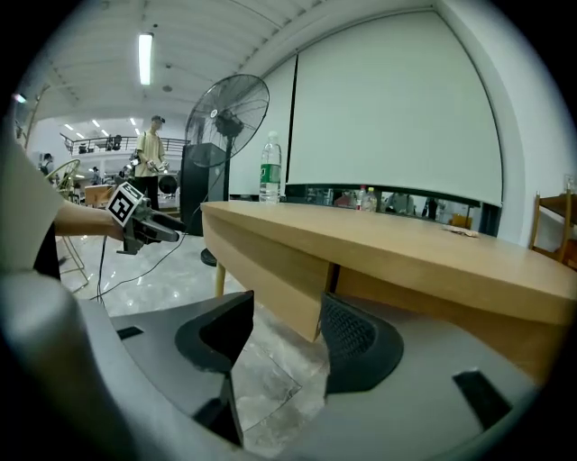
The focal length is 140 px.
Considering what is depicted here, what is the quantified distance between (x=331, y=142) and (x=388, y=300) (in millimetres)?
1235

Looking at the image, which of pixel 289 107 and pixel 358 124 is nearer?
pixel 358 124

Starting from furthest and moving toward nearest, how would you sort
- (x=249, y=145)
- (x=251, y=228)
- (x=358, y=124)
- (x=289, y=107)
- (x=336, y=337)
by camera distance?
(x=249, y=145)
(x=289, y=107)
(x=358, y=124)
(x=251, y=228)
(x=336, y=337)

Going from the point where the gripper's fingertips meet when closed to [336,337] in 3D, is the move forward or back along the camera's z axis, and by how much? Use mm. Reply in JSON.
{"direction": "back", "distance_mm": 34}

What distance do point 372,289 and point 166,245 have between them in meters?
1.59

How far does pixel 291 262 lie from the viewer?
130 mm

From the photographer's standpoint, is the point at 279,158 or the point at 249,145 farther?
the point at 249,145

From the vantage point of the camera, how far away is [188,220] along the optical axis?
138.1cm

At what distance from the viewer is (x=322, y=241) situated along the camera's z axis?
0.253 feet

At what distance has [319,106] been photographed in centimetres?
100.9

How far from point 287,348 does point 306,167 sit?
1304mm

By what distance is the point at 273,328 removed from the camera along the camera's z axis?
0.45m

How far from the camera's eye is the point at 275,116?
1427 mm

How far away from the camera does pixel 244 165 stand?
2006 mm

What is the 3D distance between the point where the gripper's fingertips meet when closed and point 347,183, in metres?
1.05

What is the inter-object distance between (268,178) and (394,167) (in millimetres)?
861

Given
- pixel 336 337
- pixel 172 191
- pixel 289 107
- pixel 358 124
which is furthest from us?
pixel 172 191

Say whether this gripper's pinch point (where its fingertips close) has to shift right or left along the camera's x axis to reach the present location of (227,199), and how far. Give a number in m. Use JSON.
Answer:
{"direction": "left", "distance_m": 0.445}

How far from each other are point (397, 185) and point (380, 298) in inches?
37.79

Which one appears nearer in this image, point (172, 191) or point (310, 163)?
point (310, 163)

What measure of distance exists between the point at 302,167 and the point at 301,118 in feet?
1.80

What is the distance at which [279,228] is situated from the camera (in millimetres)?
101

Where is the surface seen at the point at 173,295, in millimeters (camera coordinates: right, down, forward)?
(-559, 332, 509)

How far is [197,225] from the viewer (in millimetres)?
1398

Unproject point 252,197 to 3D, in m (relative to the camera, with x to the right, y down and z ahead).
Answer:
(-0.525, -0.454, 1.976)

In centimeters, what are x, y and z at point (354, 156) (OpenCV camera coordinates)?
(49.8, -53.6, 89.1)

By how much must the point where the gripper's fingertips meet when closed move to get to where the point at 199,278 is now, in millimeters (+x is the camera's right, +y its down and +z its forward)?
(-508, 244, 582)
